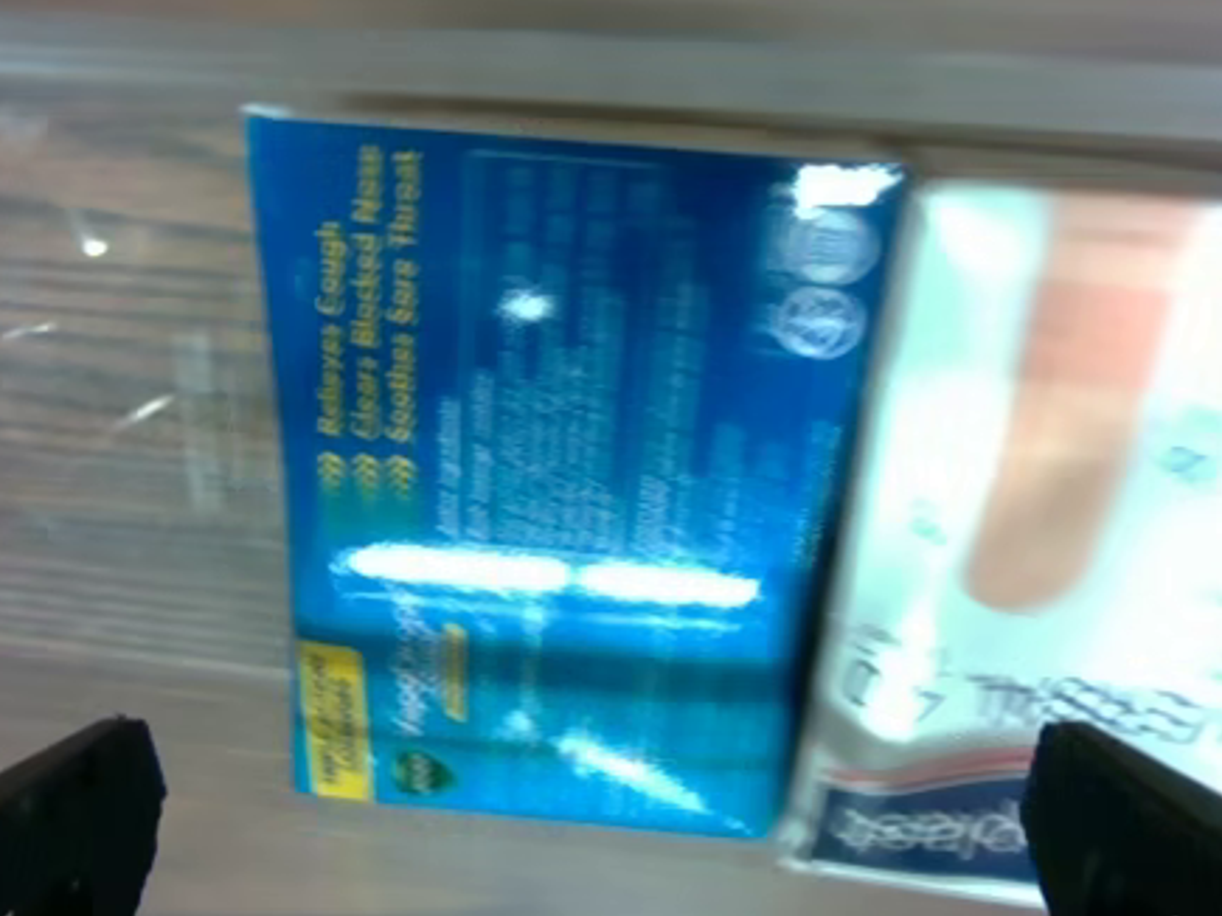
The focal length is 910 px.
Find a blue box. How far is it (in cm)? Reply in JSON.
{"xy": [577, 316], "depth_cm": 12.1}
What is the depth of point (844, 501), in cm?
12.7
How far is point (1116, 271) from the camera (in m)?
0.11
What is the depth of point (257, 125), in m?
0.12
